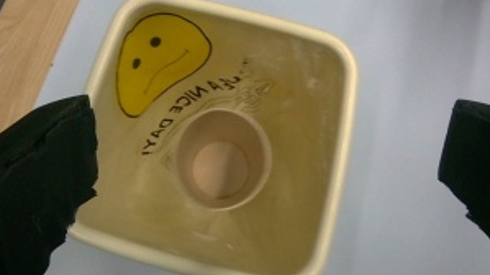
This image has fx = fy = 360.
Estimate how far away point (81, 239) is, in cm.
19.1
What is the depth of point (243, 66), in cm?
27.2
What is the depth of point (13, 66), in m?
0.40
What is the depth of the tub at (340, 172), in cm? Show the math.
True span ~ 15.5 cm
Opposite edges: (184, 273), (243, 11)
Span in the image = sqrt((243 - 184)**2 + (273 - 11)**2) = 269 px
Distance from the camera = focal length * true span / span in the image = 360 * 15.5 / 269 = 20.7 cm
